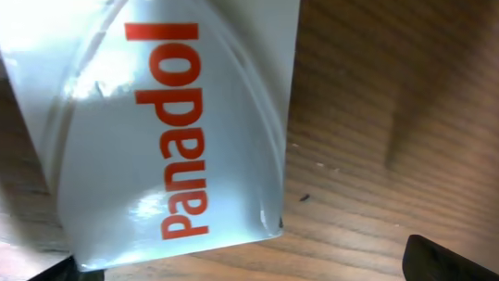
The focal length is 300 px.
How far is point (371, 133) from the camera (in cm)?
10.3
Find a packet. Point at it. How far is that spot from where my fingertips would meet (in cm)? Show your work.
Where the fingertips would meet: at (243, 267), depth ~ 9.5 cm
Packet: at (149, 70), depth ~ 6.0 cm
Forward = object depth - fingertip depth = 6.0 - 9.5 = -3.5 cm
Right of the fingertips ~ -1.9 cm
Down from the fingertips ~ -5.2 cm
Distance = sqrt(forward**2 + right**2 + down**2) = sqrt((-3.5)**2 + (-1.9)**2 + (-5.2)**2) = 6.5 cm
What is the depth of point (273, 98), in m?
0.072
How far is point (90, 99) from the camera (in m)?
0.060
